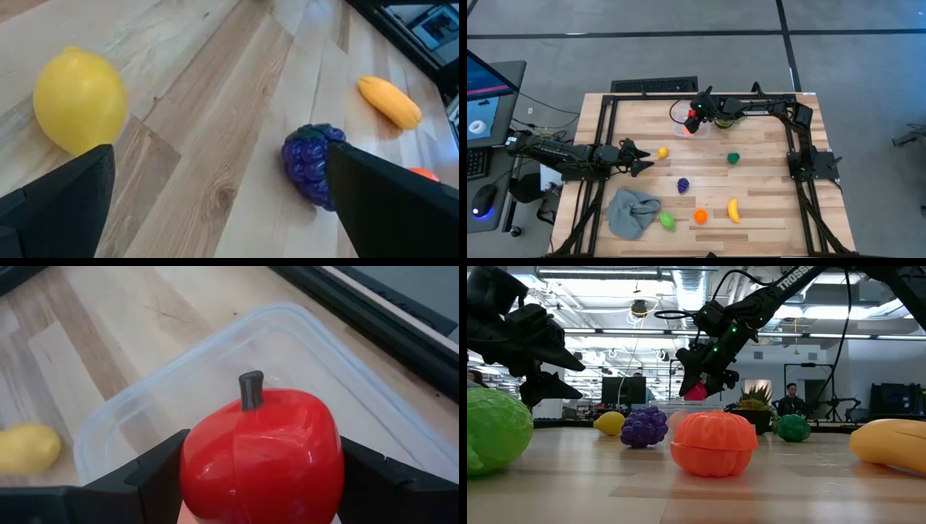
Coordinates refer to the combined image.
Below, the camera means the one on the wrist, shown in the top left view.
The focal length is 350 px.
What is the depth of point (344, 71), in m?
0.45
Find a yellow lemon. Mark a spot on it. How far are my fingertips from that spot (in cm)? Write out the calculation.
Where the fingertips would meet: pixel (216, 158), depth ≈ 11.0 cm
Yellow lemon: pixel (79, 99), depth ≈ 15.3 cm
Forward = object depth - fingertip depth = 15.3 - 11.0 = 4.3 cm
Right of the fingertips ≈ -5.6 cm
Down from the fingertips ≈ -1.8 cm
Distance = sqrt(forward^2 + right^2 + down^2) = sqrt(4.3^2 + (-5.6)^2 + (-1.8)^2) = 7.3 cm
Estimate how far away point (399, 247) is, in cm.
7.3
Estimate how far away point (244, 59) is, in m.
0.33
